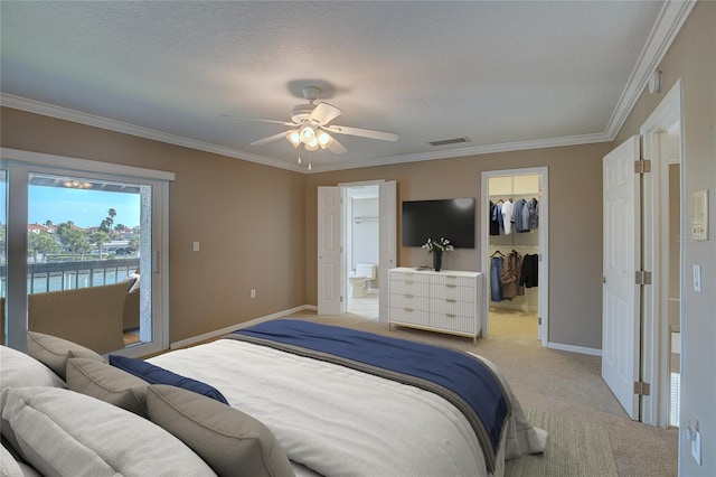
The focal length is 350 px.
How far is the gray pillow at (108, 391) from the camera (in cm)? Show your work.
Opposite edges: (66, 367), (147, 397)
Real size ~ 29.1 cm
Size in the image = sqrt((147 - 66)**2 + (397 - 367)**2) = 86 px
Distance from the camera = focal length * real size / size in the image = 350 * 29.1 / 86 = 118.4 cm
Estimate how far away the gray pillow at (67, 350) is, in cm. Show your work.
Opposite edges: (27, 335), (107, 364)
Real size ~ 35.5 cm
Size in the image = sqrt((107 - 27)**2 + (364 - 335)**2) = 85 px
Distance from the camera = focal length * real size / size in the image = 350 * 35.5 / 85 = 146.2 cm
